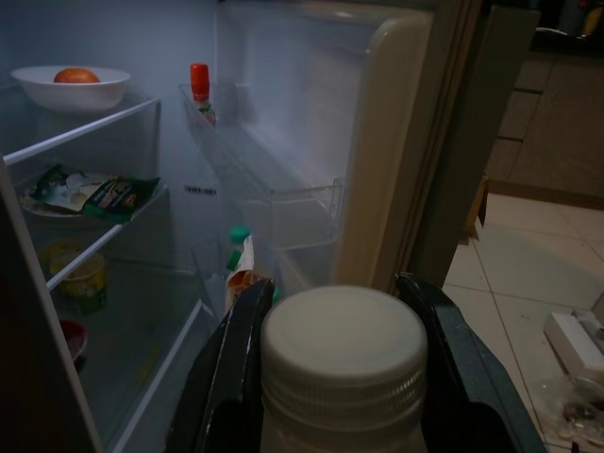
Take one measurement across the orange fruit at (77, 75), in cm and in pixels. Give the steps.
True size ≈ 5.8 cm
Endpoints: (56, 75), (96, 75)
Apparent size = 96 − 56 = 40 px
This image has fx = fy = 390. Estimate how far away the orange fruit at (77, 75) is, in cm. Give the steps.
Distance = focal length × true size / apparent size = 390 × 5.8 / 40 = 56.5 cm
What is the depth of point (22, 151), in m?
0.50
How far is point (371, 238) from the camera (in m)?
0.32
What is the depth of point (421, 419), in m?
0.07
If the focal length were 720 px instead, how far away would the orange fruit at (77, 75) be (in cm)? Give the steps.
Distance = focal length × true size / apparent size = 720 × 5.8 / 40 = 104.4 cm
